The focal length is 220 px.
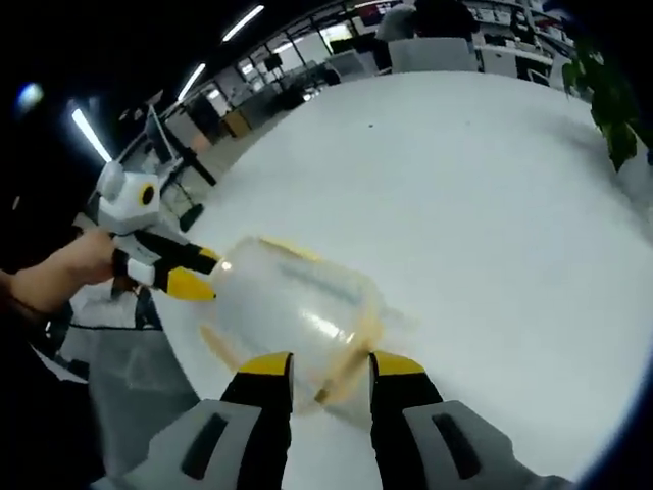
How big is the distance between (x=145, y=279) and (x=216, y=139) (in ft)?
18.693

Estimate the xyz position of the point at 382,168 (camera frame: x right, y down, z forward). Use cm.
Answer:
(8.3, -13.0, 31.6)

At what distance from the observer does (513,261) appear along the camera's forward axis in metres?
0.158

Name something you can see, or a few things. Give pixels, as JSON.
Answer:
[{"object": "grey mesh chair", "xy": [133, 408]}, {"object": "yellow latch", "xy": [345, 362]}, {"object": "container", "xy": [291, 301]}]

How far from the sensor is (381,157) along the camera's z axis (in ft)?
1.099

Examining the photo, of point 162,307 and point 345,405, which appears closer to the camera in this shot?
point 345,405

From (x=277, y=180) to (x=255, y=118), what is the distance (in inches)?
192.26

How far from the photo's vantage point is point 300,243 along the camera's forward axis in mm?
294

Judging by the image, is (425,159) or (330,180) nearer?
(425,159)

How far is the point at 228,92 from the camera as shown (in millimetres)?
3736

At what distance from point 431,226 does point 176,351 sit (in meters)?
0.442

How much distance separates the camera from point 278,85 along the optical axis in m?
3.791

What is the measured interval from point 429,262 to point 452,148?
0.218 meters

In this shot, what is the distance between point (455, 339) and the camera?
0.152m

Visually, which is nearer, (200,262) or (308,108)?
(200,262)

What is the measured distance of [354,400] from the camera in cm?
15.7

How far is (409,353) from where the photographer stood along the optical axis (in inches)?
6.42

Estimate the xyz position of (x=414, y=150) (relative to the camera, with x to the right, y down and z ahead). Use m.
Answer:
(0.142, -0.168, 0.312)
